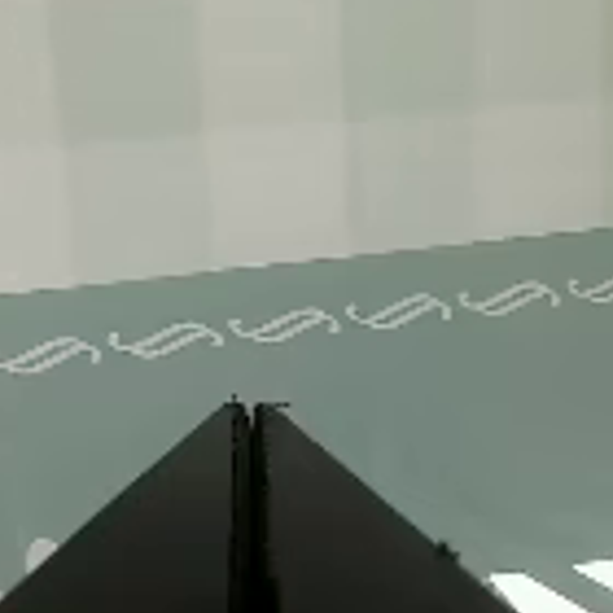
Depth reading at the surface at (28,221)? Answer in a sentence.
Answer:
It's roughly 11.1 inches from the lens.
Depth reading at the surface at (343,85)? Answer in a sentence.
Answer:
It's roughly 11.5 inches from the lens.
Depth reading at the surface at (286,326)? Answer in a sentence.
Answer:
It's roughly 12.1 inches from the lens.
Depth reading at the surface at (383,155)? Answer in a sentence.
Answer:
It's roughly 11.8 inches from the lens.
Depth reading at the surface at (606,304)? Answer in a sentence.
Answer:
It's roughly 13.0 inches from the lens.
Depth reading at the surface at (234,247)? Answer in a sentence.
Answer:
It's roughly 11.7 inches from the lens.
More than 20 inches between the camera and the surface at (536,177)?
Answer:
no
Using depth, how far is the surface at (28,221) from the surface at (536,177)? Tell me briefly.
Answer:
Roughly 5.8 inches in a straight line.
